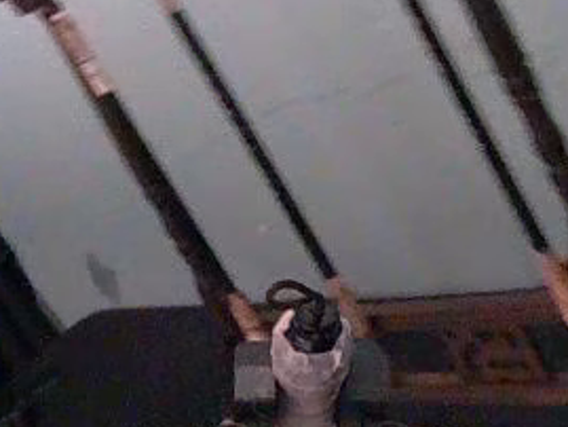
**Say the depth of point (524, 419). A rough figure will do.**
48 centimeters.

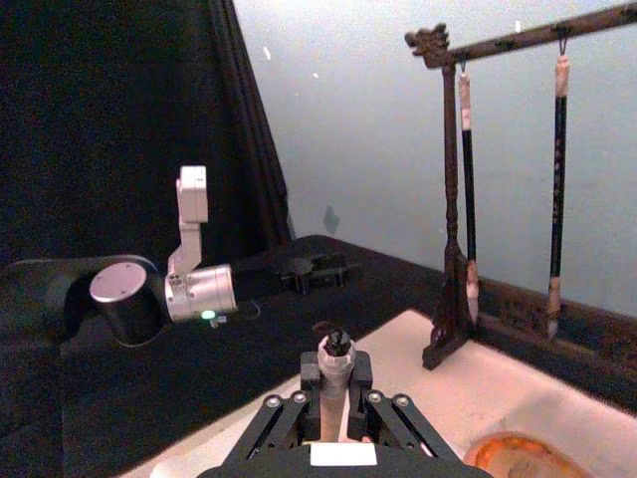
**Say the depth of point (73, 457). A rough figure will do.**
43 centimeters.

